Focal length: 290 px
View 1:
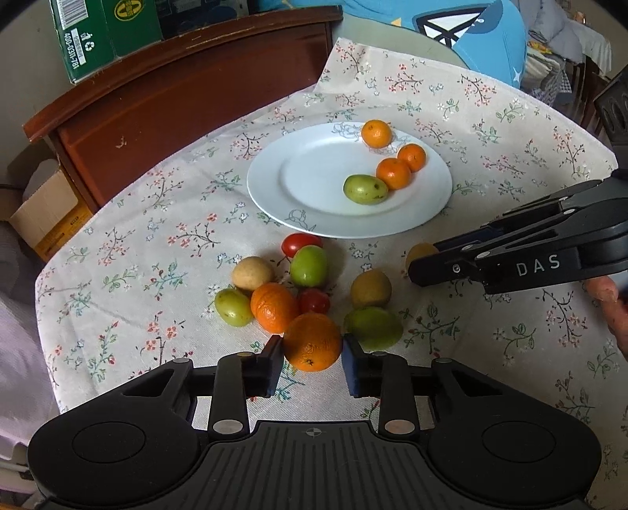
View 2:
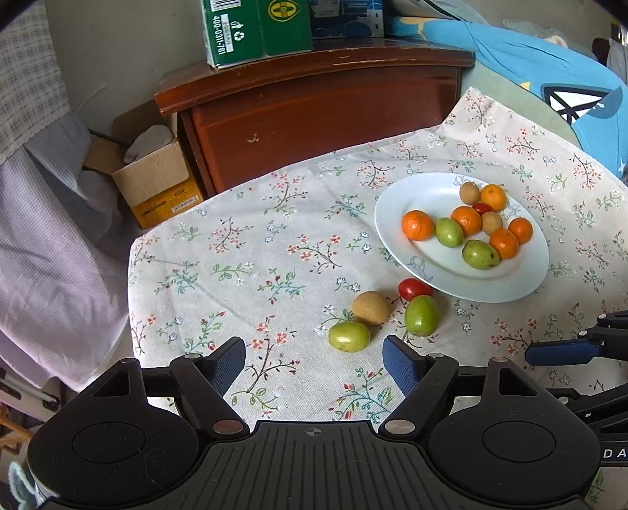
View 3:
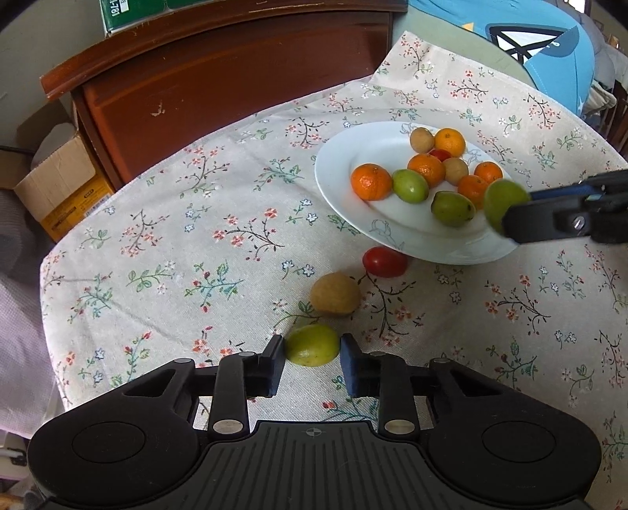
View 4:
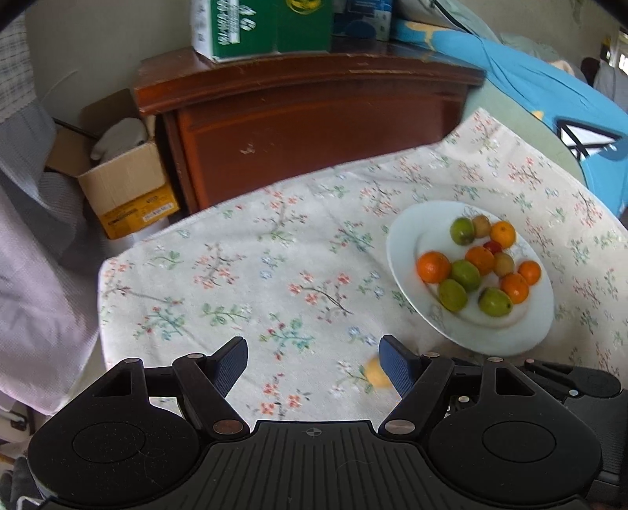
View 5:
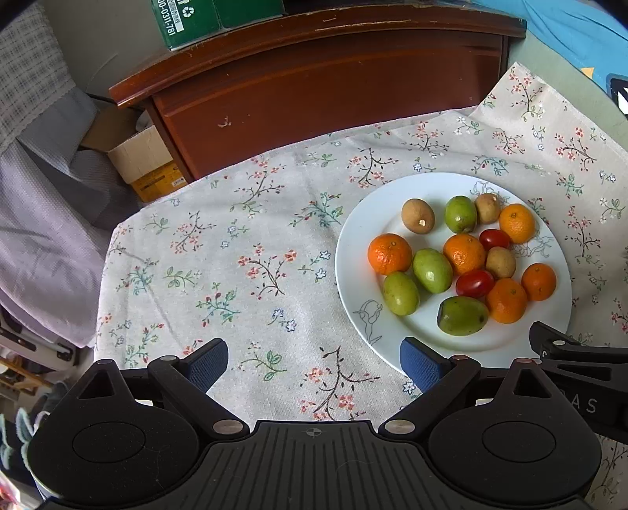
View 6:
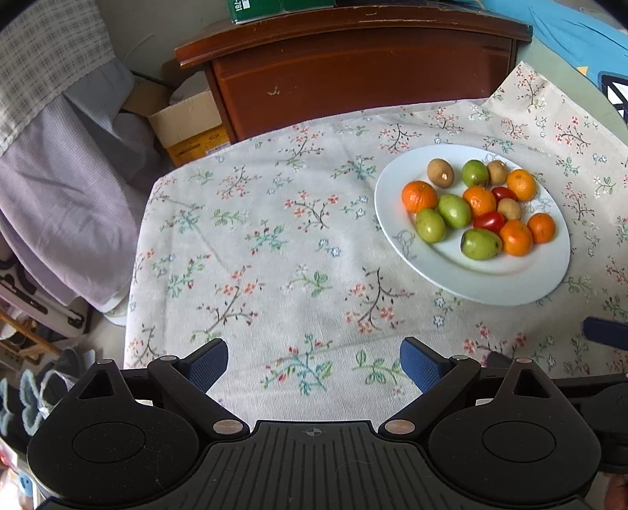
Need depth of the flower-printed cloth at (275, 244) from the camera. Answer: The flower-printed cloth at (275, 244) sits about 10.5 in away.
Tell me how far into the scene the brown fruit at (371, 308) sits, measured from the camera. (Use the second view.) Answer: 8.7 in from the camera.
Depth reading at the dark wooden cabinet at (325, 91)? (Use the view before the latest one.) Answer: Estimated at 10.7 in.
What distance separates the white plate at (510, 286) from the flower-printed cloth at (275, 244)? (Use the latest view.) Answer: 8.2 in
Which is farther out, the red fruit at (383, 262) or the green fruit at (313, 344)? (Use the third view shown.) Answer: The red fruit, by depth.
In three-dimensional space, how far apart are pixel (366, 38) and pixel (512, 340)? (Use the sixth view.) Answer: It comes to 13.7 in.
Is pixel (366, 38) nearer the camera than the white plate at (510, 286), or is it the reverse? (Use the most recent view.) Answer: The white plate at (510, 286) is the nearer one.
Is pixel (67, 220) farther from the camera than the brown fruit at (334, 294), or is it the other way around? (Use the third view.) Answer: Pixel (67, 220).
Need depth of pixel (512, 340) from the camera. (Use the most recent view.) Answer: Approximately 7.1 in.
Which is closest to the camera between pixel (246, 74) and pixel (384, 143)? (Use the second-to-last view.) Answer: Pixel (246, 74) is nearer the lens.
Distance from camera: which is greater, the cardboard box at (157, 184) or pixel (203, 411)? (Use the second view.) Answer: It's the cardboard box at (157, 184).
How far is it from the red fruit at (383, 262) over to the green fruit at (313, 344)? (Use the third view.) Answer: Somewhere around 3.0 in.
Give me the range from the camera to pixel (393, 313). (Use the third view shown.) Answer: About 7.1 in from the camera.
